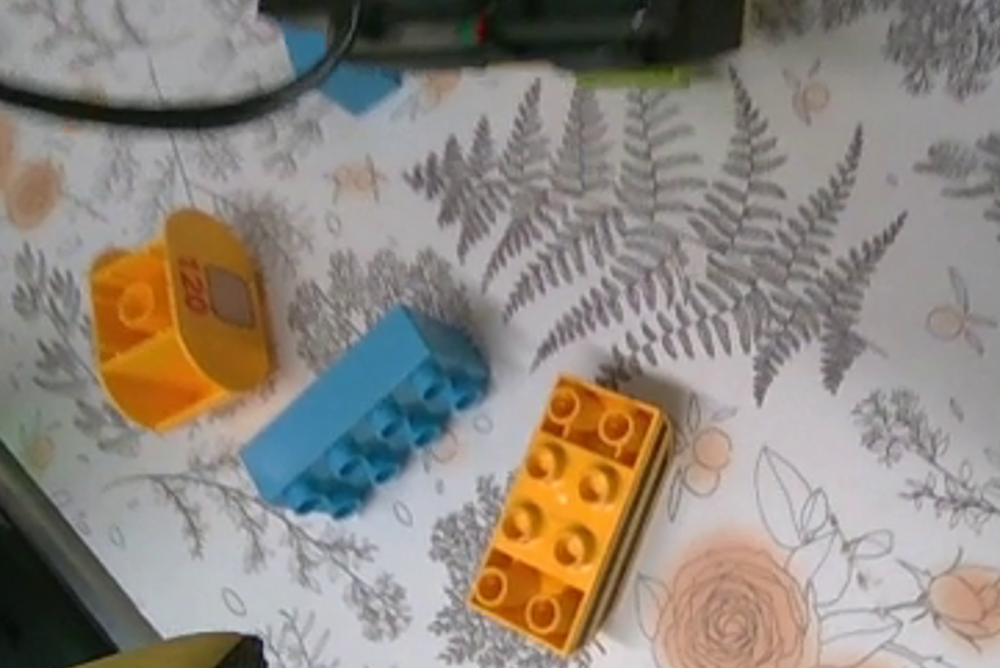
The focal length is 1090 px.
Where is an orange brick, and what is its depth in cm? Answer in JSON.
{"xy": [569, 511], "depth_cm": 26.8}
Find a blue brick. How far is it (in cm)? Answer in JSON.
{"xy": [369, 411], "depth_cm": 28.7}
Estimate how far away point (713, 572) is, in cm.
27.0
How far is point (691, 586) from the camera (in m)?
0.27
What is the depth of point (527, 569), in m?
0.27
